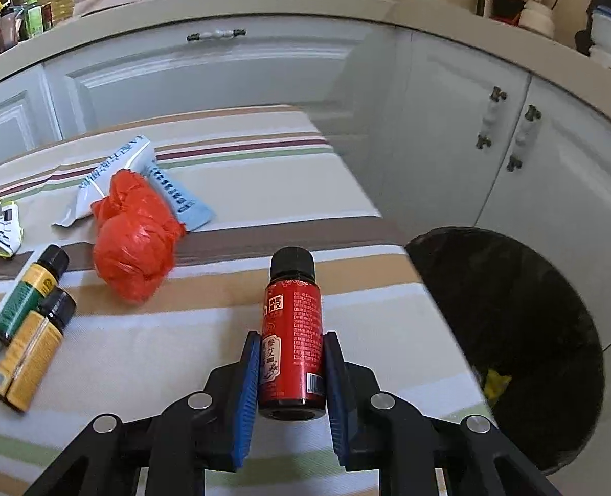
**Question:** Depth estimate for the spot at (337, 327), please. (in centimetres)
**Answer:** 14.8 centimetres, roughly.

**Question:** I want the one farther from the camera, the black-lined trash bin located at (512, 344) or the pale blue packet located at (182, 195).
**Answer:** Farther: the black-lined trash bin

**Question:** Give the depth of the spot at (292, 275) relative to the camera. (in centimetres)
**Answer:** It's about 12.8 centimetres away.

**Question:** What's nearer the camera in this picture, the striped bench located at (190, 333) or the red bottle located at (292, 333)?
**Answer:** The red bottle is the nearer one.

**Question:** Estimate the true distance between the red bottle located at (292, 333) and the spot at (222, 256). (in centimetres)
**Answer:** They're about 8.8 centimetres apart.

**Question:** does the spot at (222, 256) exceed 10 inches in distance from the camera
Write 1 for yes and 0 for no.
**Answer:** 0

